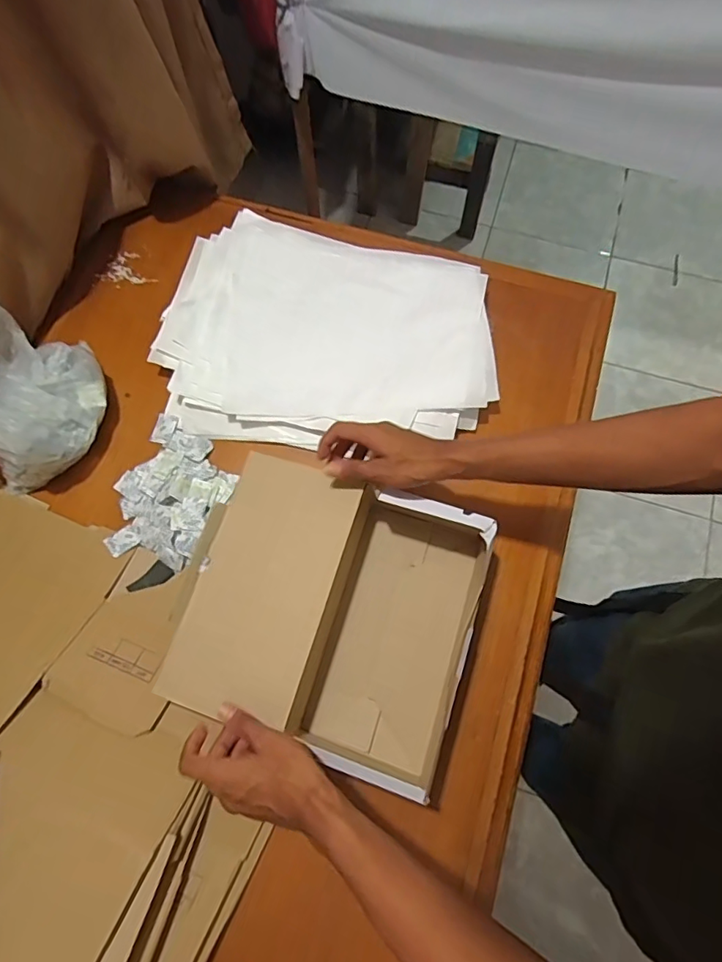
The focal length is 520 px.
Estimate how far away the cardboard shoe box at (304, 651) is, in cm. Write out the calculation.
Edge pixels: (203, 562), (463, 665)
Physical span ≈ 32.2 cm
Apparent span = sqrt((463 - 203)^2 + (665 - 562)^2) = 280 px
Distance from the camera = focal length * physical span / apparent span = 520 * 32.2 / 280 = 59.8 cm
